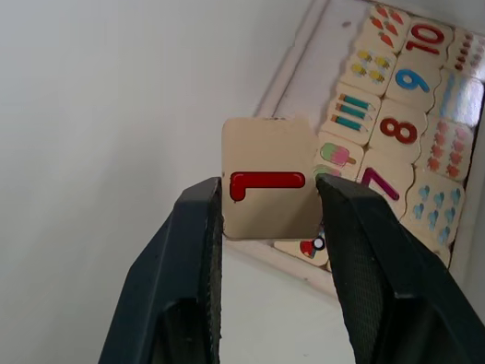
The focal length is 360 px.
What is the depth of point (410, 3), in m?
0.252
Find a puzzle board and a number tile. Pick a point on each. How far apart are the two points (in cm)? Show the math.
Puzzle board: at (395, 83), depth ≈ 21.8 cm
Number tile: at (400, 124), depth ≈ 20.6 cm
Gap in the image plane ≈ 2.6 cm
Depth gap = 21.8 − 20.6 = 1.2 cm
Total distance = √(gap in the image plane² + depth gap²) = √(2.6² + 1.2²) = 2.9 cm
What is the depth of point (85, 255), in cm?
18.2
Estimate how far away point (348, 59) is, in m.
0.230
